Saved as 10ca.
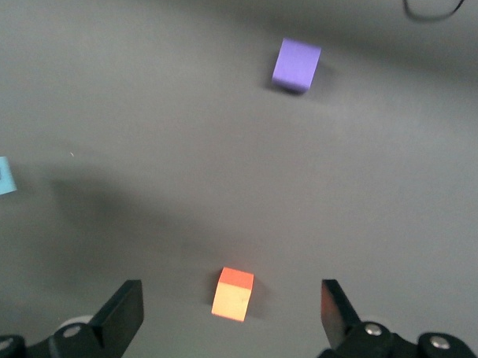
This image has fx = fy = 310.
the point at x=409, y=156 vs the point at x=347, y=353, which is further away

The point at x=409, y=156

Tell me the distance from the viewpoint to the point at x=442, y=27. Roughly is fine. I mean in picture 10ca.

50cm

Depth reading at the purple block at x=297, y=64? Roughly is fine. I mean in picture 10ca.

47cm

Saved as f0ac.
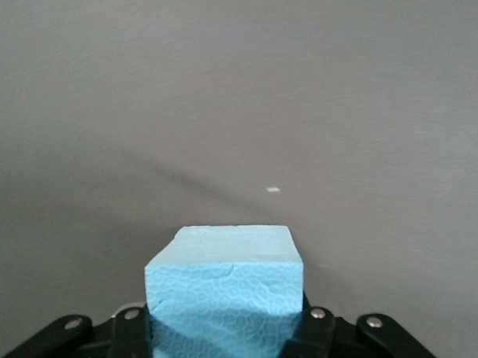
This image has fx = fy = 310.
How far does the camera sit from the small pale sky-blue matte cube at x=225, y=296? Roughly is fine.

12cm

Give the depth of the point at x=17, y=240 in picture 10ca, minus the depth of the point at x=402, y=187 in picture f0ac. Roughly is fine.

46cm

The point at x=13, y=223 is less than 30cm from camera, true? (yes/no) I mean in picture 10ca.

No

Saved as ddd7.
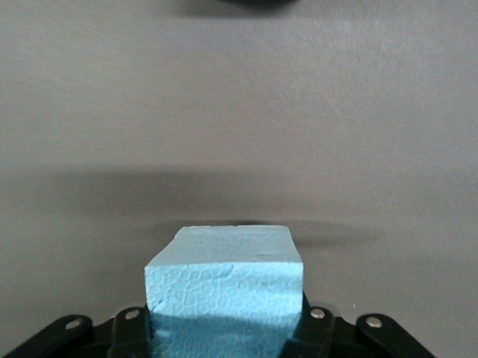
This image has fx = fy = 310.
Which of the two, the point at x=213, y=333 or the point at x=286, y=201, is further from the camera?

The point at x=286, y=201

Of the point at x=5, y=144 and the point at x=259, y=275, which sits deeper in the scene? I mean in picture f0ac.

The point at x=5, y=144

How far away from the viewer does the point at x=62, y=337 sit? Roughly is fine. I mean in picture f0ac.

10cm

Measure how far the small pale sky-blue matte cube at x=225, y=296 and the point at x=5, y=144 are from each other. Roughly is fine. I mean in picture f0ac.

15cm

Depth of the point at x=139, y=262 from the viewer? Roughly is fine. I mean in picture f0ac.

17cm

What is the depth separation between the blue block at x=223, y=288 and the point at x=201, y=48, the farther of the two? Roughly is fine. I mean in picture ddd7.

8cm

